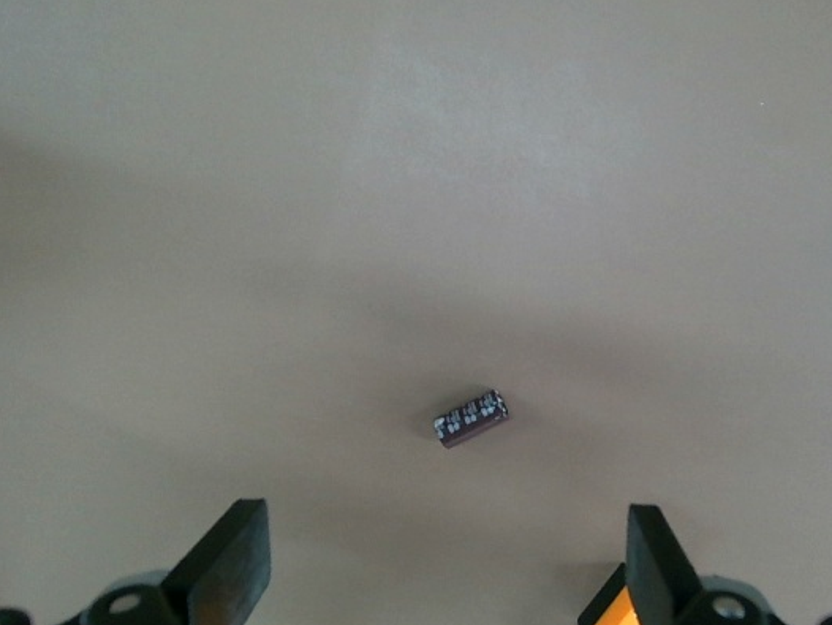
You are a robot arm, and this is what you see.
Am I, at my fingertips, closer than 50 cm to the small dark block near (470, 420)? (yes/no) yes
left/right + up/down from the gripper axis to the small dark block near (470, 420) left by 0.7 cm, down by 9.1 cm
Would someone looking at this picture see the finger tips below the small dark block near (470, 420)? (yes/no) yes
